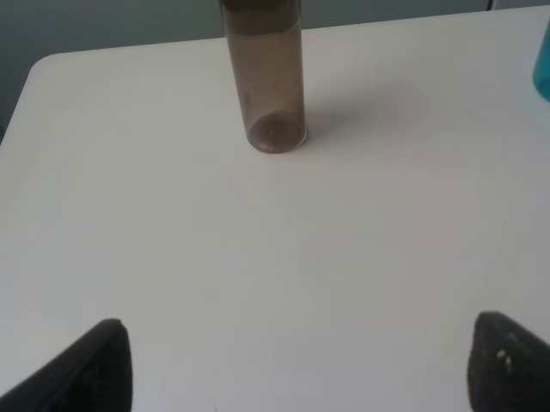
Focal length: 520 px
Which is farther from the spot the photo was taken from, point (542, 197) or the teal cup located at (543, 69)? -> The teal cup located at (543, 69)
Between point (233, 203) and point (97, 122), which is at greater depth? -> Point (97, 122)
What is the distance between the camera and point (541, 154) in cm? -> 50.1 cm
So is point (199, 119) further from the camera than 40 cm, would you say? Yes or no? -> Yes
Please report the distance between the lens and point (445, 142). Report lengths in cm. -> 51.8 cm
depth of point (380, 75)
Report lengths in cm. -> 59.2 cm
